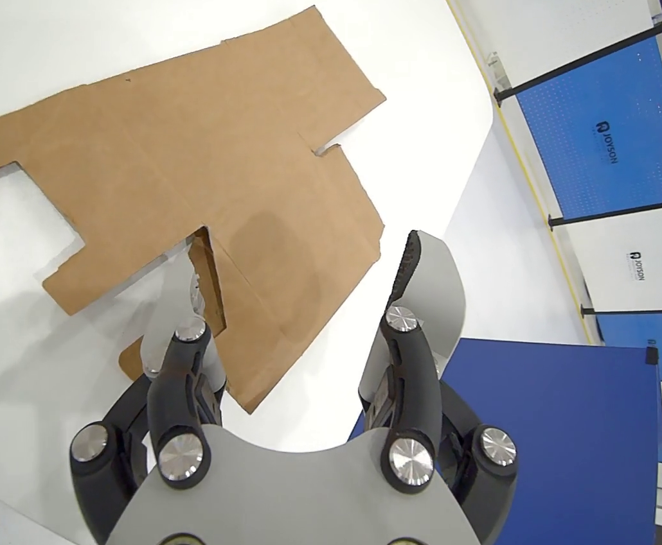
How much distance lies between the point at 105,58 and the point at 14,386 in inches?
5.62

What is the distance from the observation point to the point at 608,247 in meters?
3.16

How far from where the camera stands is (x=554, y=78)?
7.304 feet

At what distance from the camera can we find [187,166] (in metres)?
0.15

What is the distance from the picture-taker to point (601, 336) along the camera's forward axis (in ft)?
13.13

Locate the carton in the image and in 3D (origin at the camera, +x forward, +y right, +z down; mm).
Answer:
(172,129), at (144, -81, -71)

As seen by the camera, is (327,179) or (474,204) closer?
(327,179)

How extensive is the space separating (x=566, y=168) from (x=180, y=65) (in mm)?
3484

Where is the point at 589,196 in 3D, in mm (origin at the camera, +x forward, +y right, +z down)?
(2844, 2391, -698)

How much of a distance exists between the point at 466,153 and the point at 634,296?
437.1 centimetres

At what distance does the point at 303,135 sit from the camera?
20.1 centimetres

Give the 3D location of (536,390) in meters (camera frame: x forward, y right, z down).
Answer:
(0.544, 0.342, 0.198)

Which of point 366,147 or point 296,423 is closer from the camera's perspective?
point 296,423

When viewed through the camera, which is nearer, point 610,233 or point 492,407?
point 492,407

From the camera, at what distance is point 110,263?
124mm

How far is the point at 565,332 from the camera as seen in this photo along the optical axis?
3.25 meters

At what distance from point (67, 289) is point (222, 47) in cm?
15.4

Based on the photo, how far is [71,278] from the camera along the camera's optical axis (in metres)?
0.12
